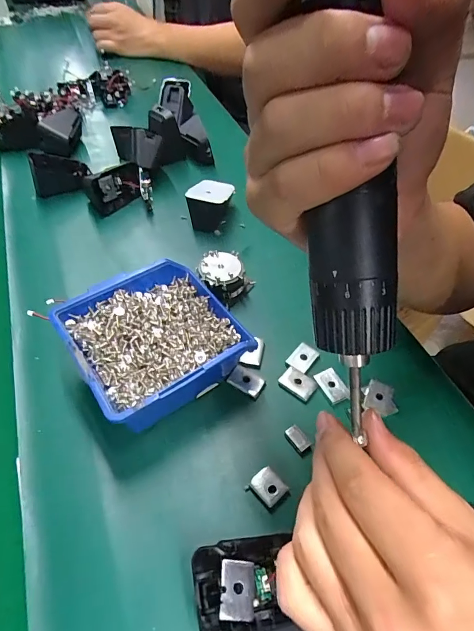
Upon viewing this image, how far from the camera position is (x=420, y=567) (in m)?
0.13

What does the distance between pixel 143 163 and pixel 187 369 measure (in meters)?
0.33

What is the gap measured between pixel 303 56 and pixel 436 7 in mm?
40

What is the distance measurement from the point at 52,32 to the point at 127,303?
2.862ft

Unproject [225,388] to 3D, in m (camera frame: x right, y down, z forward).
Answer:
(-0.009, 0.061, 0.322)

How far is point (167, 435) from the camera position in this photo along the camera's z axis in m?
0.30

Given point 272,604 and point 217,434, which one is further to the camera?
point 217,434

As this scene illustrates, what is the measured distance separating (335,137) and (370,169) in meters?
0.01

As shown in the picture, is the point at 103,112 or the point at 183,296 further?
the point at 103,112

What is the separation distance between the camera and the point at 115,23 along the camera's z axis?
71.8cm

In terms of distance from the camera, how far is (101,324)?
0.983 feet

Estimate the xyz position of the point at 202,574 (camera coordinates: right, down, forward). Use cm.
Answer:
(-2.1, 16.0, 24.0)

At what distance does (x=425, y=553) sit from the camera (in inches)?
5.36

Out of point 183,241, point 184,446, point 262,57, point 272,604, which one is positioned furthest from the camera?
point 183,241

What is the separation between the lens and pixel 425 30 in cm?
12.0

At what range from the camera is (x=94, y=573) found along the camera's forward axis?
9.32 inches

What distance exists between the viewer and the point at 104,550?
0.804ft

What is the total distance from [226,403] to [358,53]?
256mm

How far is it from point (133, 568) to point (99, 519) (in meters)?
0.04

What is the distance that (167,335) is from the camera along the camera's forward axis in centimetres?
30.6

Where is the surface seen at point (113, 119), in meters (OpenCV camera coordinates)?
(-0.193, -0.307, 0.609)

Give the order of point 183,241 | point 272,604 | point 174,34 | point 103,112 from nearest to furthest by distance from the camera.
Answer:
point 272,604 → point 183,241 → point 103,112 → point 174,34

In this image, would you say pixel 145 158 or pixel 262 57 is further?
pixel 145 158
